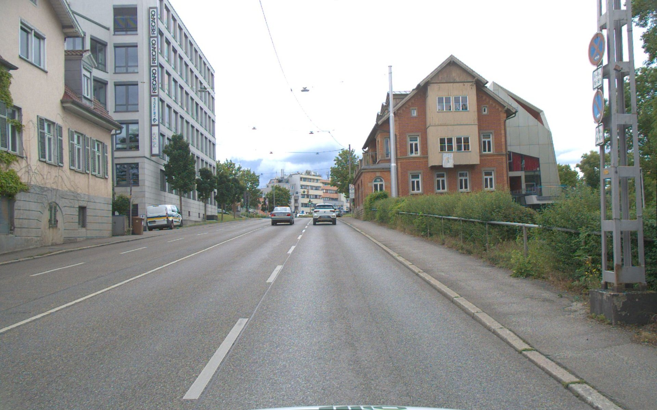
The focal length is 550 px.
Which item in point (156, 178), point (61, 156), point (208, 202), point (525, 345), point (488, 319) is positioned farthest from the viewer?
point (208, 202)

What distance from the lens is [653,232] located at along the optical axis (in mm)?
6342

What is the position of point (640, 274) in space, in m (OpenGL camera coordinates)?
(3.49, -0.80, -6.30)

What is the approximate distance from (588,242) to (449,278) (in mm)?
2771

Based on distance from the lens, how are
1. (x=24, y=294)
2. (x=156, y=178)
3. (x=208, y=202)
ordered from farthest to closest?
(x=208, y=202) → (x=156, y=178) → (x=24, y=294)

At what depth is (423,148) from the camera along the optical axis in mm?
50853

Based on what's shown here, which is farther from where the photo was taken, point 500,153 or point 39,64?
point 500,153

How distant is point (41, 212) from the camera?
2284 centimetres

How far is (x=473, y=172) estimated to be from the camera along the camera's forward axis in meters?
50.8

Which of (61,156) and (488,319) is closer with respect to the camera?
(488,319)

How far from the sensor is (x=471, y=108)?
49759 millimetres

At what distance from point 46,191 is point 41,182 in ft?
1.74

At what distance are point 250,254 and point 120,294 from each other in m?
7.57

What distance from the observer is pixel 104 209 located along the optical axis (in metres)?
29.7

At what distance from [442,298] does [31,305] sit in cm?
665

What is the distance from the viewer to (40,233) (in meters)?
22.8

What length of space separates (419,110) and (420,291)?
141ft

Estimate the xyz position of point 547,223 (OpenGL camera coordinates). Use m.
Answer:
(3.84, -0.39, -9.94)

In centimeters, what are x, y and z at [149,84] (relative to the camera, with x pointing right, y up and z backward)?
(-1738, 1059, -5211)

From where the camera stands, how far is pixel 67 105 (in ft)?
82.5

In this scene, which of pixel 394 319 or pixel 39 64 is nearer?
pixel 394 319

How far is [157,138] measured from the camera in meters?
51.7

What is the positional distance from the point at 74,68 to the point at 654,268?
2771 cm
